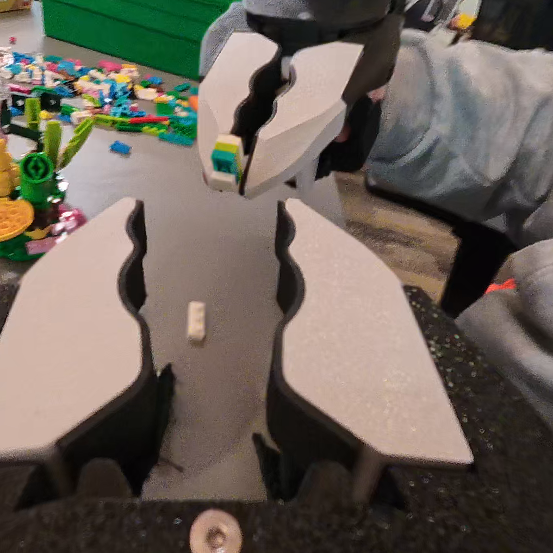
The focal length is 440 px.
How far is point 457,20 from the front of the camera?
3700 millimetres

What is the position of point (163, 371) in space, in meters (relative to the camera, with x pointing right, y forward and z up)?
(-0.056, 0.202, -0.043)

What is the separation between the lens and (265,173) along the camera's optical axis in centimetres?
16.2

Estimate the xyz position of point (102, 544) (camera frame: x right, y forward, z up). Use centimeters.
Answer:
(-2.0, 4.9, -2.9)

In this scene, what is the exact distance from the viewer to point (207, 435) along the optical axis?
189mm

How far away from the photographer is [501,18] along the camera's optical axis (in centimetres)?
271.6

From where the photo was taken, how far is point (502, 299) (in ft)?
1.058

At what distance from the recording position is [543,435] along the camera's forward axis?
7.4 cm

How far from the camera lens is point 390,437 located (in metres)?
0.070

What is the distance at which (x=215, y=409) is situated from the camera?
0.200 meters

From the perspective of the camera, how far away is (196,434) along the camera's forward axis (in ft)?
0.614
